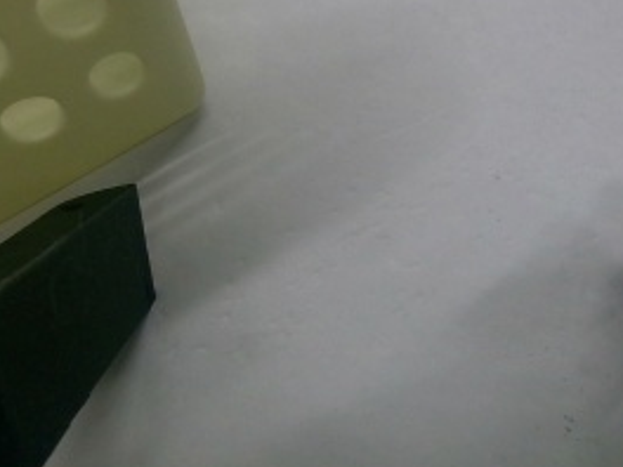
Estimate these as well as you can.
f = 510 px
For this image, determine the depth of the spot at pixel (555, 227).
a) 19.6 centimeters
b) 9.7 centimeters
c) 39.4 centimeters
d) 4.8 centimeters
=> b
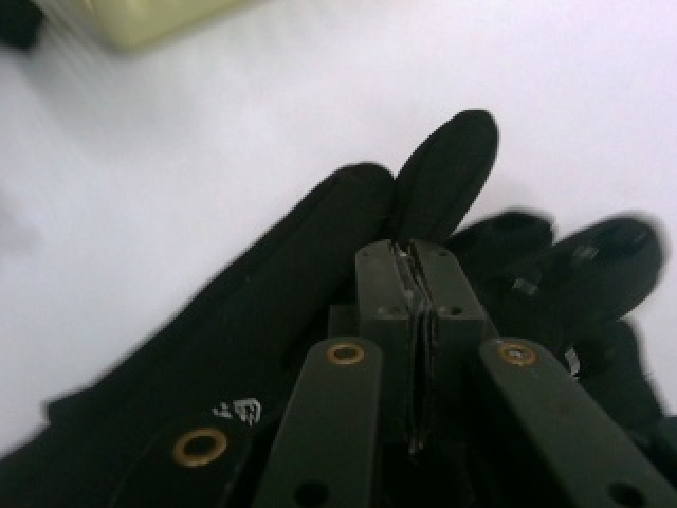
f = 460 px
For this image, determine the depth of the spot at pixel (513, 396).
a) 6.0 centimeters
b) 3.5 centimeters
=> a
